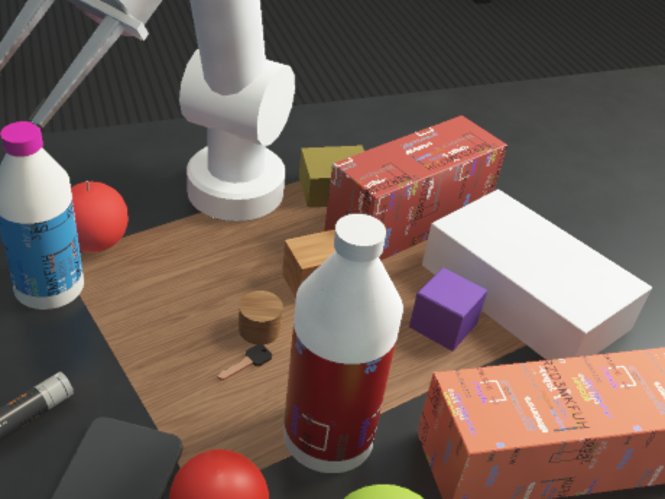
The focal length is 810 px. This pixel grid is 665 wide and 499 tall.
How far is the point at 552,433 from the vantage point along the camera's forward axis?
561 millimetres

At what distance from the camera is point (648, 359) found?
0.623m

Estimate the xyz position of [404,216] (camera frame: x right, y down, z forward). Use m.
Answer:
(0.065, -0.031, 0.765)

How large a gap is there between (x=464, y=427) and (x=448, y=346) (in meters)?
0.152

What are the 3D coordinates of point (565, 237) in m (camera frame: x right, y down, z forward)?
(0.207, -0.010, 0.755)

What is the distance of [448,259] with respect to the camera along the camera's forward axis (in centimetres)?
75.4

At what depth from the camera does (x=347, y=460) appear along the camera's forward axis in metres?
0.593

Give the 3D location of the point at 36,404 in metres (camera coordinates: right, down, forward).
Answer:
(-0.224, 0.118, 0.594)

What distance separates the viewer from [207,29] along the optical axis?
0.676 metres

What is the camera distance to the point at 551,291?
69.8cm

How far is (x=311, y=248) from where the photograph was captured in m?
0.725

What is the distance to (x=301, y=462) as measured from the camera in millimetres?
601

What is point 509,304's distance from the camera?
0.717 meters
